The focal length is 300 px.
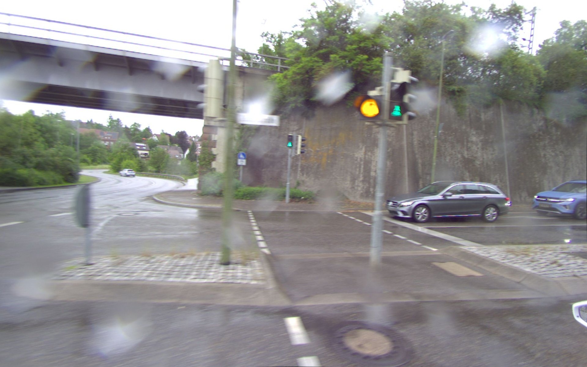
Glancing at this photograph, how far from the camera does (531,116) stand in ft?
56.2

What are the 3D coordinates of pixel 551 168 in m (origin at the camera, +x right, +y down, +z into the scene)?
(14.49, -0.92, 17.05)

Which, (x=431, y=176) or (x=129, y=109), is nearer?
(x=431, y=176)

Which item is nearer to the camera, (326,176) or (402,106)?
(402,106)

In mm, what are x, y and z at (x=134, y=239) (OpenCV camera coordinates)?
(-3619, 1168, 6781)

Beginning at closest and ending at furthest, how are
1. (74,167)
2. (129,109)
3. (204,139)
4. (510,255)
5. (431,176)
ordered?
(510,255) → (431,176) → (204,139) → (129,109) → (74,167)

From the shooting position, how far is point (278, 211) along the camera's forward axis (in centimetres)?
1550

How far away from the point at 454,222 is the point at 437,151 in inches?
243

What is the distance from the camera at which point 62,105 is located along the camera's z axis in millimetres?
24761

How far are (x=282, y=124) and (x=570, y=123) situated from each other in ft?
55.7

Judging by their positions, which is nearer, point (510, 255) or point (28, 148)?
point (510, 255)

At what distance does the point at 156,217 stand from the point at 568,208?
16.3 m

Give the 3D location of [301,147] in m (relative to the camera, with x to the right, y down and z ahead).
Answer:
(0.32, -2.07, 16.91)

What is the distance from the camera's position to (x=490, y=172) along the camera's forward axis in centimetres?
1602

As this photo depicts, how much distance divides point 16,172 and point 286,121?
2477 centimetres

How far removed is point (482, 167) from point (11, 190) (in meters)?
32.4

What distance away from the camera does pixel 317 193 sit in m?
15.8

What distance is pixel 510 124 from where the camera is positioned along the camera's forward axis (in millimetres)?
16712

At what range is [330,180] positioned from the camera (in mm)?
16139

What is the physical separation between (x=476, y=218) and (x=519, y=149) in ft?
26.6

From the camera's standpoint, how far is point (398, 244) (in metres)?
6.83

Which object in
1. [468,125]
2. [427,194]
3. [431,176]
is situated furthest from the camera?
[468,125]

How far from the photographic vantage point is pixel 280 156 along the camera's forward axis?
58.0ft
